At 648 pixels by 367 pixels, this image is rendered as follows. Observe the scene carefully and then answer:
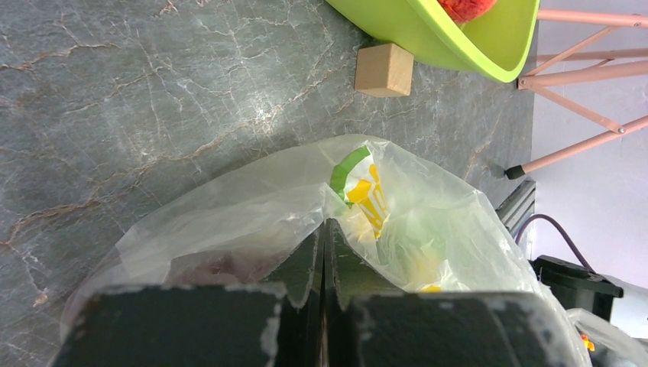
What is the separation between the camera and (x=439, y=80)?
0.337 metres

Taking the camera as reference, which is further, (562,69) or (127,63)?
(562,69)

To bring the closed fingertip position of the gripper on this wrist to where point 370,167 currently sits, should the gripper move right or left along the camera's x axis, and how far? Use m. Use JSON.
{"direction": "right", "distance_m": 0.024}

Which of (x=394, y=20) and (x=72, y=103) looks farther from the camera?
(x=394, y=20)

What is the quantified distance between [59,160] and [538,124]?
2.382ft

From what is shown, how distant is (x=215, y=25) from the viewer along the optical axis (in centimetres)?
16.4

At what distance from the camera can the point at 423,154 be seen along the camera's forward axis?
13.06 inches

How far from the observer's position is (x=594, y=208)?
2.122ft

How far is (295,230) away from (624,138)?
0.694 meters

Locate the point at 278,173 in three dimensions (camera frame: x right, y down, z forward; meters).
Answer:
(-0.030, -0.007, 0.195)

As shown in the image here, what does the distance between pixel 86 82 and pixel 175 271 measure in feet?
0.289

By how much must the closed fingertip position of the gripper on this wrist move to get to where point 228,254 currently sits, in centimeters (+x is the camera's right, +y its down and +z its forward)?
(-4.6, 1.5, 0.9)

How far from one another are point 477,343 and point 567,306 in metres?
0.482

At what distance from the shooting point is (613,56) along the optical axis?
507 millimetres

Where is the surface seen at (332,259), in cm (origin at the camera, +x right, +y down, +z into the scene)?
(0.1, 2.2, 9.7)

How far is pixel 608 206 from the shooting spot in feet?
2.068

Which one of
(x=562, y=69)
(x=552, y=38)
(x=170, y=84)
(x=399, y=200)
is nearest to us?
(x=170, y=84)

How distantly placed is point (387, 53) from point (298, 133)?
0.082 m

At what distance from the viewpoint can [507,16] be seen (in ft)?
0.939

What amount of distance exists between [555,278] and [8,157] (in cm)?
51.2

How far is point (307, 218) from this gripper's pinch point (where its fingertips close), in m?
0.011

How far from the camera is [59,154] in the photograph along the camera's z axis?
12.6 centimetres

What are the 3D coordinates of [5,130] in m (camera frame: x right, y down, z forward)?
(-0.113, -0.019, 0.115)

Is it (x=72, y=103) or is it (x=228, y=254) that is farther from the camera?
(x=228, y=254)

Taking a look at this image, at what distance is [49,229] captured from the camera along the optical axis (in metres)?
0.127

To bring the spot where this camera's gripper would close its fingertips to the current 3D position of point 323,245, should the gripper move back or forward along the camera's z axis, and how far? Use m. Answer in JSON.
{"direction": "back", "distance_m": 0.037}

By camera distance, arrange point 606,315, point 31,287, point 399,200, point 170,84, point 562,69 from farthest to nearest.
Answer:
point 562,69 > point 606,315 > point 399,200 > point 170,84 > point 31,287
